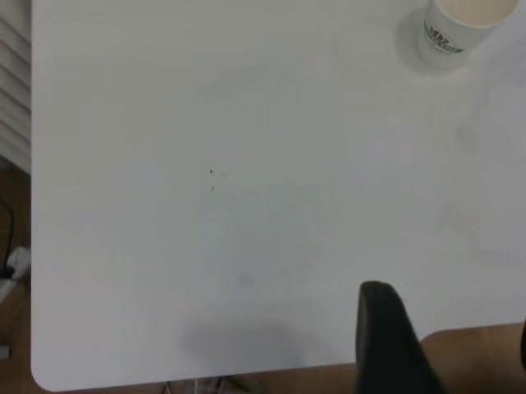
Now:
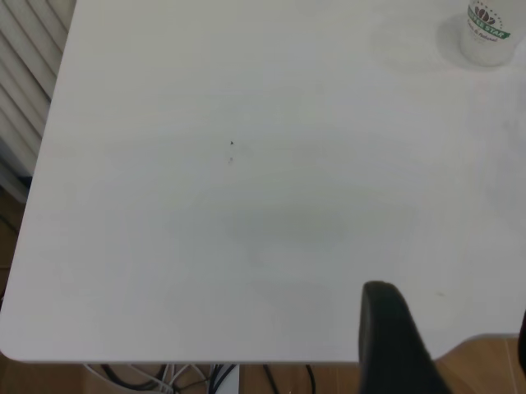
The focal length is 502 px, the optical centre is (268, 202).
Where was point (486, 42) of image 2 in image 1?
[442, 54]
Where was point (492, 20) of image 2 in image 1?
[446, 41]
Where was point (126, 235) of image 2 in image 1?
[128, 270]
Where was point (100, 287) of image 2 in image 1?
[114, 320]
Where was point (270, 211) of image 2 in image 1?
[254, 235]
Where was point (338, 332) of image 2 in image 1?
[321, 339]
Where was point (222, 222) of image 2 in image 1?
[212, 250]
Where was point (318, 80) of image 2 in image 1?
[285, 95]
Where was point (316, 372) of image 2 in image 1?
hidden
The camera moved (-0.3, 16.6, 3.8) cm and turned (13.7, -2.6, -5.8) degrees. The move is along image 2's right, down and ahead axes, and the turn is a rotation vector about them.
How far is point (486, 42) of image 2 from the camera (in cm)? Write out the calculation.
Match in image 1: (442, 54)
Lens distortion: small
With the camera's turn undone = (442, 54) rotated by (-13.7, 2.6, 5.8) degrees = (469, 195)
Shift in y = 195 - 42 = 153 px
Pixels from centre = 195 - 202 = -7 px
Depth = (focal length * move down - pixels from centre * move ahead) / shift = (502 * 16.6 - (-7) * 3.8) / 153 = (8333.2 - (-26.6)) / 153 = 8359.8 / 153 = 54.6 cm
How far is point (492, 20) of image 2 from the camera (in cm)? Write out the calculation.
Match in image 1: (446, 41)
Lens distortion: small
With the camera's turn undone = (446, 41) rotated by (-13.7, 2.6, 5.8) degrees = (473, 184)
Shift in y = 184 - 20 = 164 px
Pixels from centre = 184 - 202 = -18 px
Depth = (focal length * move down - pixels from centre * move ahead) / shift = (502 * 16.6 - (-18) * 3.8) / 164 = (8333.2 - (-68.4)) / 164 = 8401.6 / 164 = 51.2 cm
